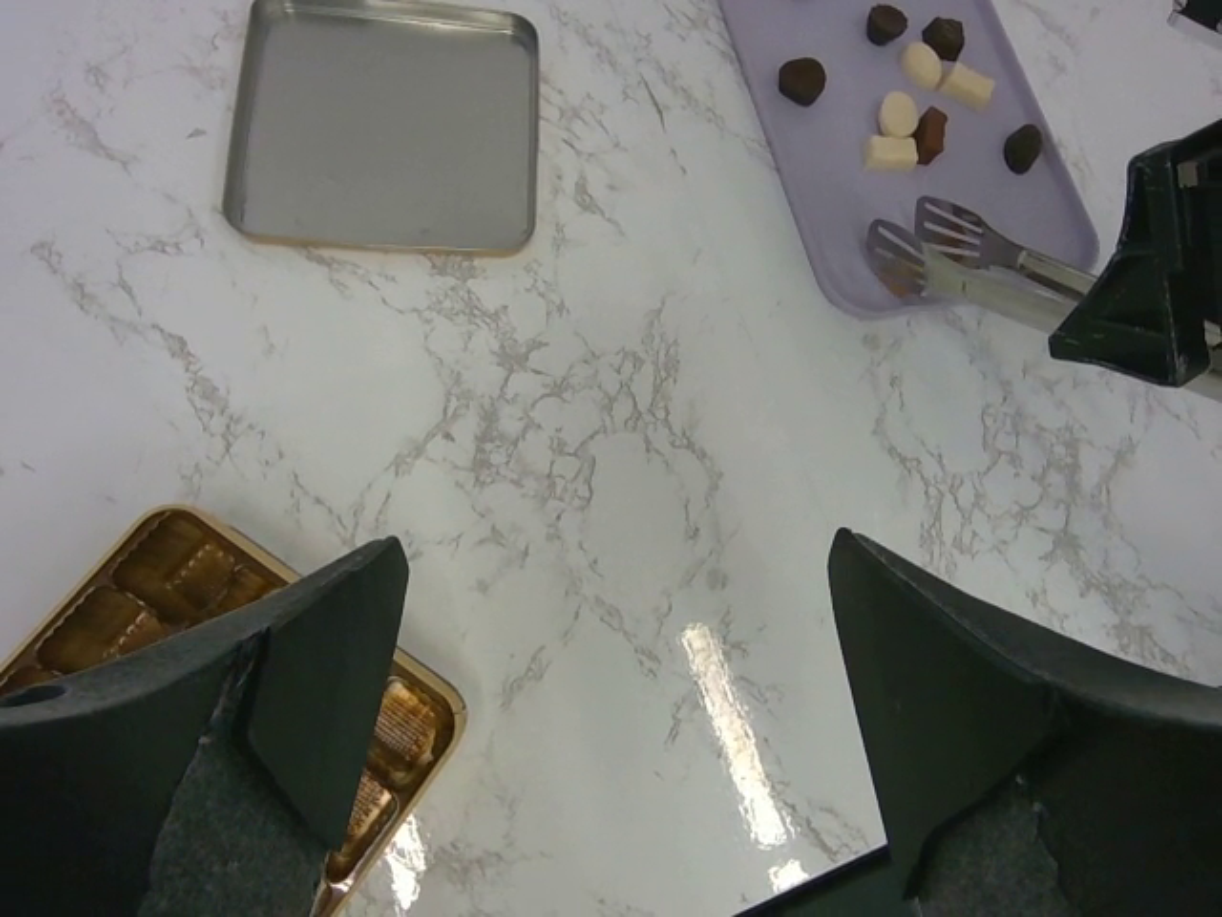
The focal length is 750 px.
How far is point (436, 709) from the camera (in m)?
0.360
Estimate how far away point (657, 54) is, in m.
0.531
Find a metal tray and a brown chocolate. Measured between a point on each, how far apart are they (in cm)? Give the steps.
Metal tray: pixel (388, 113), depth ~ 48.4 cm
Brown chocolate: pixel (930, 128), depth ~ 52.4 cm
Offset in the image plane ~ 37.1 cm
Depth offset = 52.4 - 48.4 = 4.0 cm
Distance = sqrt(offset in the image plane**2 + depth offset**2) = sqrt(37.1**2 + 4.0**2) = 37.3 cm
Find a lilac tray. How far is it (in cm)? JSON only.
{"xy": [816, 142], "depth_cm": 52.9}
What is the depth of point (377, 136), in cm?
47.8
